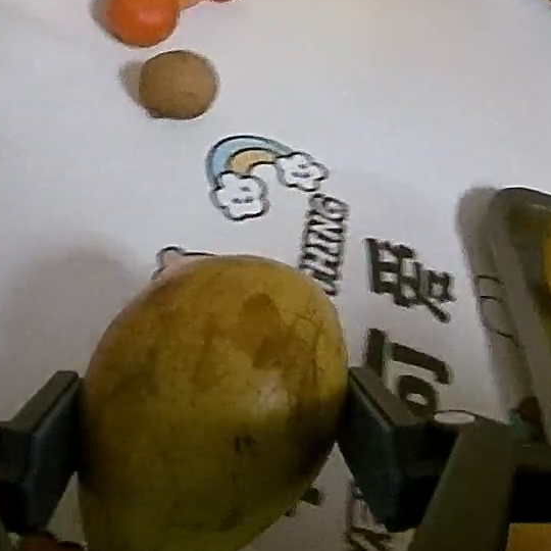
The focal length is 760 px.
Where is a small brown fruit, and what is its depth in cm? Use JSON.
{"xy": [177, 84], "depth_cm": 27.8}
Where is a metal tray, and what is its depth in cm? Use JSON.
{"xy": [521, 303], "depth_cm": 26.8}
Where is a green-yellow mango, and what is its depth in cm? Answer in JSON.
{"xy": [210, 410], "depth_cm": 11.9}
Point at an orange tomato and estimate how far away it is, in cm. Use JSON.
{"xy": [141, 9], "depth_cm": 30.4}
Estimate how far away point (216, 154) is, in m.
0.284
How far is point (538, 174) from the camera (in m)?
0.365
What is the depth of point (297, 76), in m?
0.347
